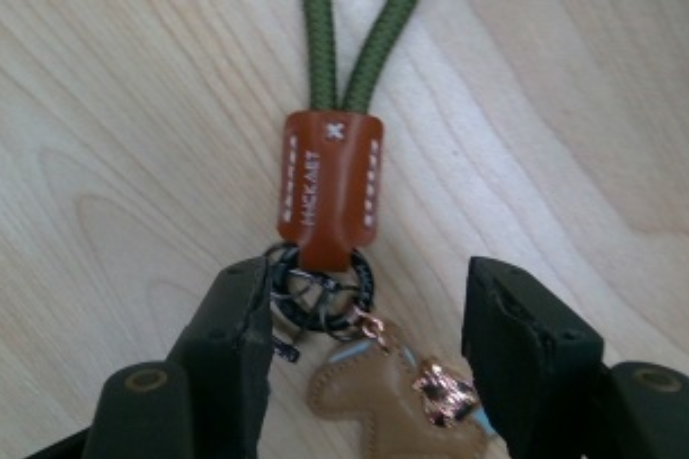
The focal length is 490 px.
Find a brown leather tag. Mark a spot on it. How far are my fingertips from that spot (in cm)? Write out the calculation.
Where the fingertips would meet: pixel (368, 298), depth ≈ 11.2 cm
Brown leather tag: pixel (332, 138), depth ≈ 11.8 cm
Ahead = object depth - fingertip depth = 11.8 - 11.2 = 0.6 cm
Right of the fingertips ≈ -0.8 cm
Down from the fingertips ≈ -3.8 cm
Straight-line distance = √(ahead² + right² + down²) = √(0.6² + (-0.8)² + (-3.8)²) = 3.9 cm
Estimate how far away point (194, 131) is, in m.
0.13
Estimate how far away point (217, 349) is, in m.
0.07
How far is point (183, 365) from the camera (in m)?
0.07
